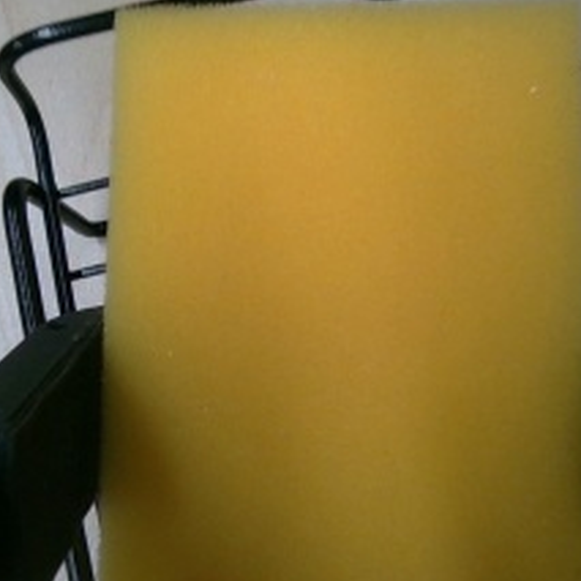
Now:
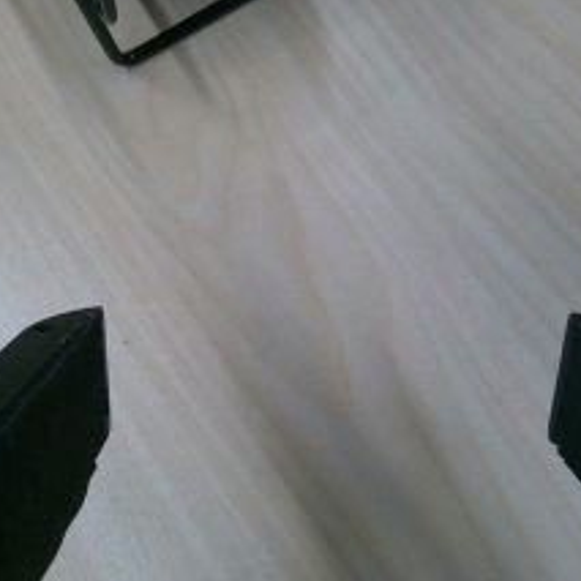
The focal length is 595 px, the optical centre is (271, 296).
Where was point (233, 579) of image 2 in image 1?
out of view
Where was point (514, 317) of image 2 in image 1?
out of view
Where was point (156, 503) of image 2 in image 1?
out of view
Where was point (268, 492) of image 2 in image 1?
out of view
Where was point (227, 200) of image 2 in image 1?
out of view
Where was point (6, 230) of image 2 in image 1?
out of view
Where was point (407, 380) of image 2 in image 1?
out of view
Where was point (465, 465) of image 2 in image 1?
out of view
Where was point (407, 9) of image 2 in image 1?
out of view
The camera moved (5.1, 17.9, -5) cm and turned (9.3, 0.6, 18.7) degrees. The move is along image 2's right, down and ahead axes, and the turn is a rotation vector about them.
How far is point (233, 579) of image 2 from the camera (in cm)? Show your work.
Match in image 1: out of view, so can't triangulate
Depth by eye ≈ 14.4 cm
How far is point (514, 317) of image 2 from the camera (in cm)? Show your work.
Match in image 1: out of view, so can't triangulate
Depth by eye ≈ 15.3 cm
